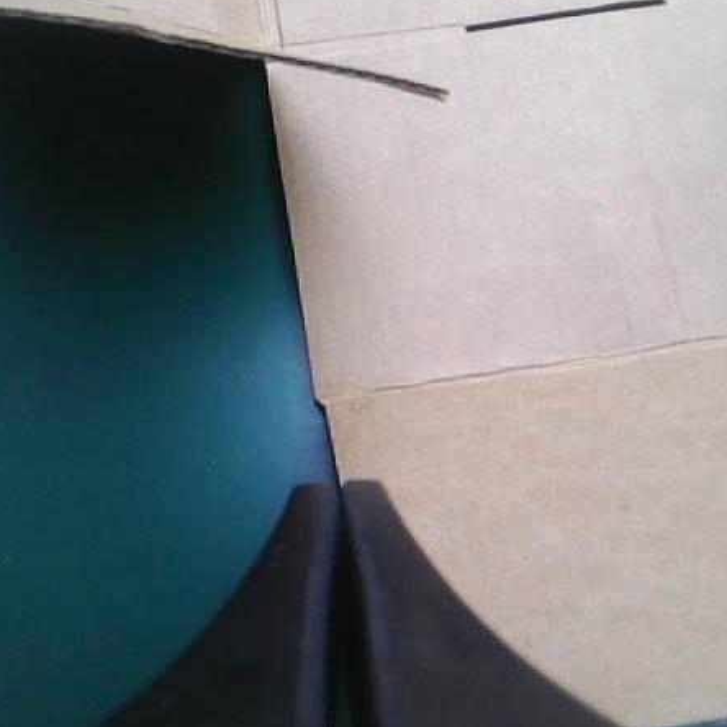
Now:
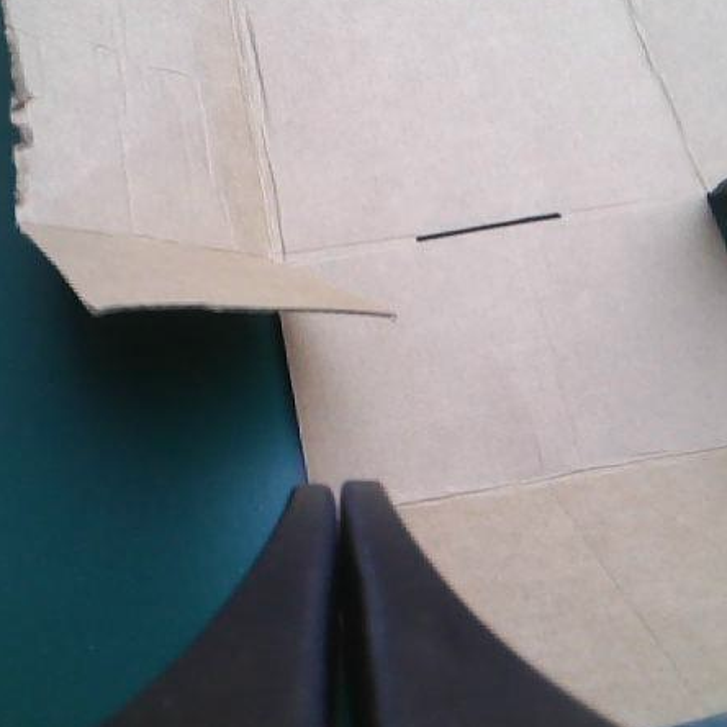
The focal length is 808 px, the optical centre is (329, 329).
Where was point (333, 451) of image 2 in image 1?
[343, 308]
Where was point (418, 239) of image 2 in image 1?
[467, 29]
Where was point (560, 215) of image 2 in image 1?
[665, 1]
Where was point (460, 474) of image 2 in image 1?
[519, 342]
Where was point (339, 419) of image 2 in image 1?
[354, 267]
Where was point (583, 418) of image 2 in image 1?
[690, 271]
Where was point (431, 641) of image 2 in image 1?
on the gripper
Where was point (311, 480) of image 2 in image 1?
[314, 346]
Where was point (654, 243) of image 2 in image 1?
out of view
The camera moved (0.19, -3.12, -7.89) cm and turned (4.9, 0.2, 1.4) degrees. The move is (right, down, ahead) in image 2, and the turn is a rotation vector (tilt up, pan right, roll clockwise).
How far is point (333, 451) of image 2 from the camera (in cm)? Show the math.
Match in image 1: (343, 308)
Lens distortion: small
With the camera's turn undone = (343, 308) rotated by (-4.9, -0.2, -1.4) degrees = (341, 377)
Shift in y = 377 - 451 = -74 px
Pixels from centre = 377 - 329 = 48 px
Depth = (focal length * move down - pixels from centre * move ahead) / shift = (808 * (-3.12) - 48 * (-7.89)) / (-74) = (-2520.96 - (-378.72)) / (-74) = -2142.24 / (-74) = 28.9 cm
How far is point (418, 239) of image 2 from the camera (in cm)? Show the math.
Match in image 1: (467, 29)
Lens distortion: small
With the camera's turn undone = (467, 29) rotated by (-4.9, -0.2, -1.4) degrees = (454, 102)
Shift in y = 102 - 239 = -137 px
Pixels from centre = 102 - 329 = -227 px
Depth = (focal length * move down - pixels from centre * move ahead) / shift = (808 * (-3.12) - (-227) * (-7.89)) / (-137) = (-2520.96 - 1791.03) / (-137) = -4311.99 / (-137) = 31.5 cm
